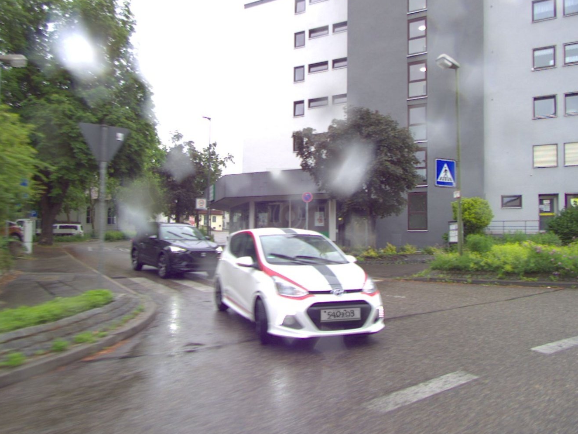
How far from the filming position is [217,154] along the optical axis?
45.8 m

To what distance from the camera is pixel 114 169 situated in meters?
25.0

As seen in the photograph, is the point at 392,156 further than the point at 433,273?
Yes

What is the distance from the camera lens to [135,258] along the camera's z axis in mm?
14959

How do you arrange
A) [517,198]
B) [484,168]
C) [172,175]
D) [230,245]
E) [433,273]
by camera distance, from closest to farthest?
[230,245], [433,273], [484,168], [517,198], [172,175]

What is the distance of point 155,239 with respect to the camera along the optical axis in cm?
1309

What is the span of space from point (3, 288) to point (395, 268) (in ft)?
38.9

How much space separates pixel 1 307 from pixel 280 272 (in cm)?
591

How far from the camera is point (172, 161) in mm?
34123

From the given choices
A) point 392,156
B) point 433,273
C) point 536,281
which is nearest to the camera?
point 536,281

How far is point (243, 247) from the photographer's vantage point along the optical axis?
23.3 feet

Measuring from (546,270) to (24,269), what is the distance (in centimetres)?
1552

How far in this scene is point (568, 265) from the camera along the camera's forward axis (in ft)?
37.6

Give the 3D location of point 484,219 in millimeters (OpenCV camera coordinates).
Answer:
(10318, 123, 23881)

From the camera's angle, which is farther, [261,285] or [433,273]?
[433,273]

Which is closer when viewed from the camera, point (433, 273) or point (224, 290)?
point (224, 290)

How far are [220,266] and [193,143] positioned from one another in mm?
30685

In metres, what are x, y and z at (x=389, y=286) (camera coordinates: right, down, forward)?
(2.49, 1.67, 11.01)

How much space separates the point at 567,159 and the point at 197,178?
2884cm

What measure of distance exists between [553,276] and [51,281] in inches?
504

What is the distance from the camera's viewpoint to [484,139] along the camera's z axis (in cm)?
2688

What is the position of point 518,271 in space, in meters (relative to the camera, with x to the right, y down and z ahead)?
(5.98, 1.39, 11.85)

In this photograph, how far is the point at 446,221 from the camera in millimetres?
27460
